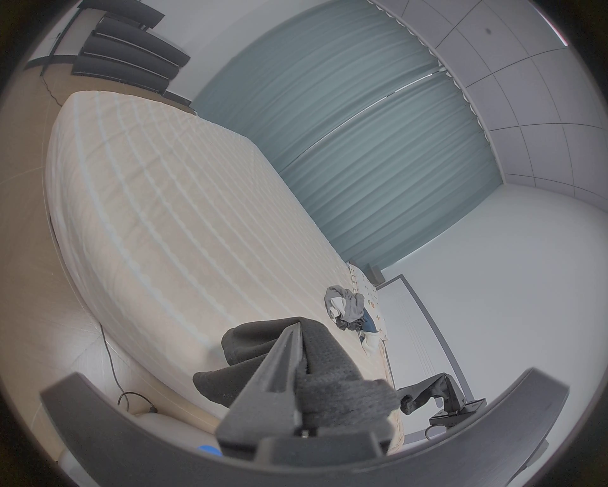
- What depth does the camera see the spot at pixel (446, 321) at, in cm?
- 89.6 cm.
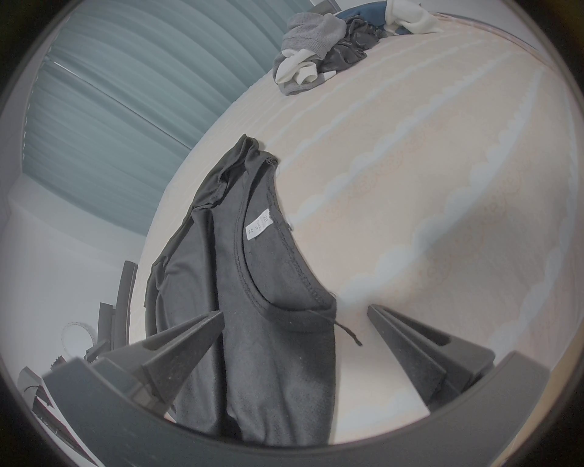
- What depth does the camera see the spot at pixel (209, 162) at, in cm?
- 40.1 cm.
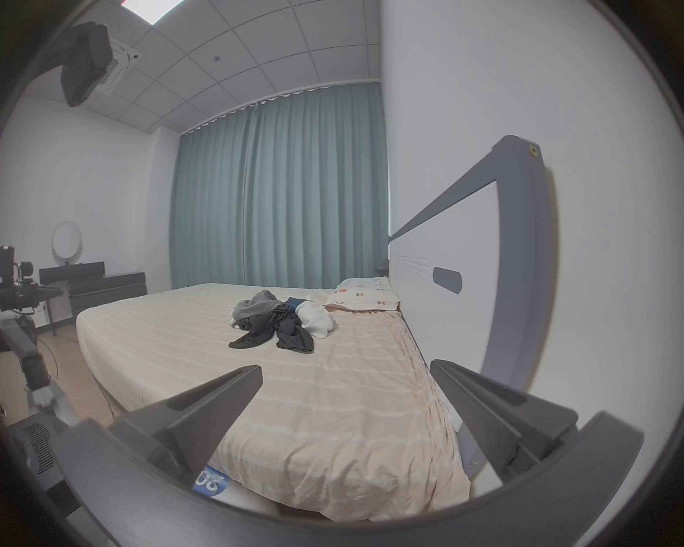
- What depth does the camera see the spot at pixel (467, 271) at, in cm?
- 26.0 cm.
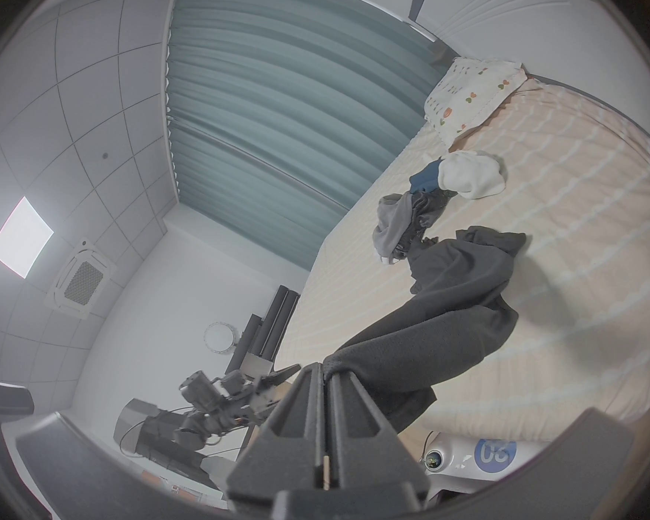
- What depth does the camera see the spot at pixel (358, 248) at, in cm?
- 105.7 cm.
